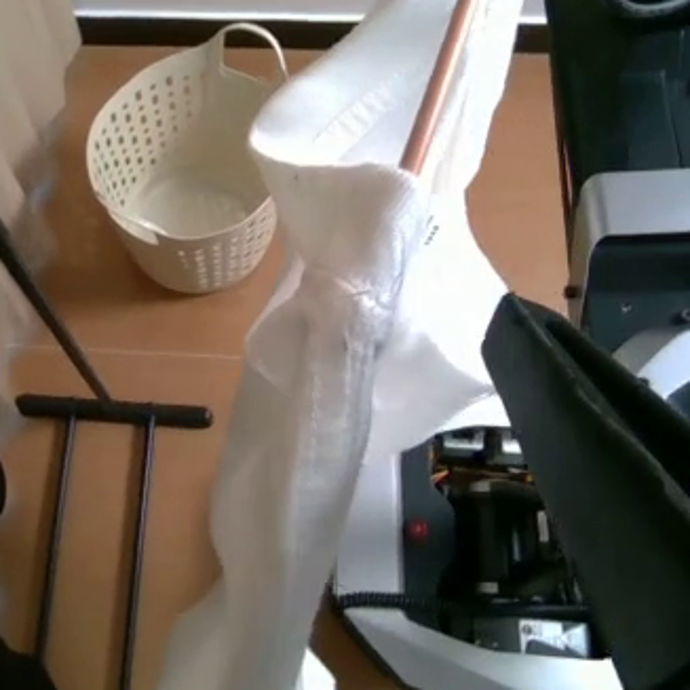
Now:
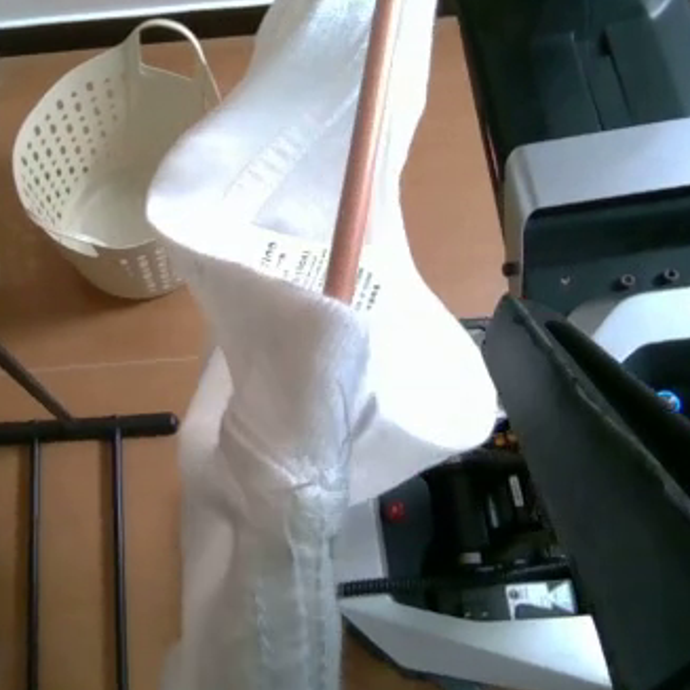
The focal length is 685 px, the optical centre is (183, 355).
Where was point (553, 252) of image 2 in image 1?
[618, 279]
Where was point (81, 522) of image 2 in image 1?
[106, 502]
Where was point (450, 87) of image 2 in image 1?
[524, 123]
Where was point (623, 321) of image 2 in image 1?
[678, 354]
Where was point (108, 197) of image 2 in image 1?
[172, 190]
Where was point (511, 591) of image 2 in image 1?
[525, 626]
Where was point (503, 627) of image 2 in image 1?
[512, 660]
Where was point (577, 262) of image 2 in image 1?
[640, 292]
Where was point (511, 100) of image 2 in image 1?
[594, 129]
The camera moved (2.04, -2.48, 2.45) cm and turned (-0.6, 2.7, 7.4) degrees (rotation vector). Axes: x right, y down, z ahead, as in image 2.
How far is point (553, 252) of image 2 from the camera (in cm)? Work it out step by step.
In image 1: (618, 279)
Lens distortion: small
Without the rotation = (618, 279) rotated by (0.6, -2.7, -7.4) degrees = (561, 222)
Shift in y = 222 - 252 = -30 px
Pixels from centre = 222 - 355 = -133 px
Depth = (focal length * move down - pixels from centre * move ahead) / shift = (685 * (-2.48) - (-133) * 2.45) / (-30) = (-1698.8 - (-325.85)) / (-30) = -1372.95 / (-30) = 45.8 cm
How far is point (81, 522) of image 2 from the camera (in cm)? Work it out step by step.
In image 1: (106, 502)
Lens distortion: small
Without the rotation = (106, 502) rotated by (0.6, -2.7, -7.4) degrees = (93, 506)
Shift in y = 506 - 522 = -16 px
Pixels from centre = 506 - 355 = 151 px
Depth = (focal length * move down - pixels from centre * move ahead) / shift = (685 * (-2.48) - 151 * 2.45) / (-16) = (-1698.8 - 369.95) / (-16) = -2068.75 / (-16) = 129.3 cm
